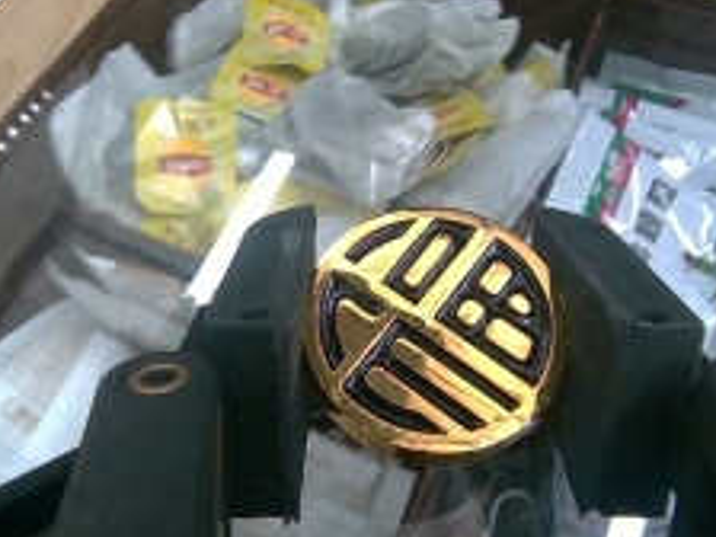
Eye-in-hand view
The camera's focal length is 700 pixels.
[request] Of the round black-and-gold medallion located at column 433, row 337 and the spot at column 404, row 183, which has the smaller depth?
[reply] The round black-and-gold medallion located at column 433, row 337.
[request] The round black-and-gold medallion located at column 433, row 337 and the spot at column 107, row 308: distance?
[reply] 101mm.
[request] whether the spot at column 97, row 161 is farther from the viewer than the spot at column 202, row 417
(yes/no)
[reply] Yes.
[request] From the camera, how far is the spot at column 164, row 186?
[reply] 190mm.
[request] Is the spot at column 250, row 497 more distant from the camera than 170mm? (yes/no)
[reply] No.
